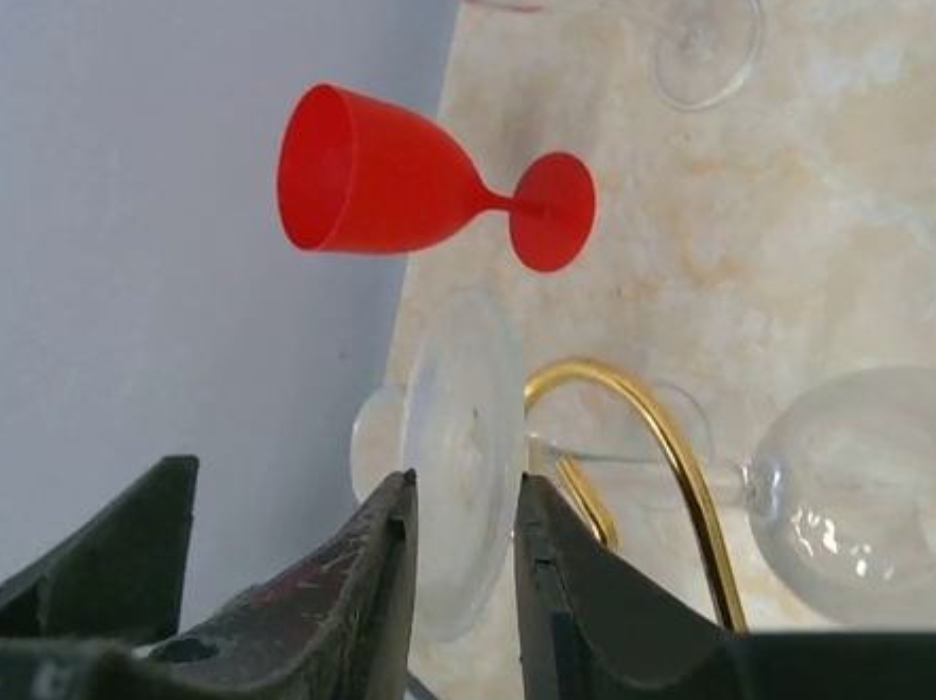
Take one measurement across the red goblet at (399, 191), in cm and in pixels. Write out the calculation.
Physical size ≈ 18.3 cm
Endpoints: (279, 156), (585, 245)
Size in the image = sqrt((585 - 279)^2 + (245 - 156)^2) = 319 px
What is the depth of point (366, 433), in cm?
34.8
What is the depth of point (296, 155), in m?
0.44
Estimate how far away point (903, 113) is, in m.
0.36
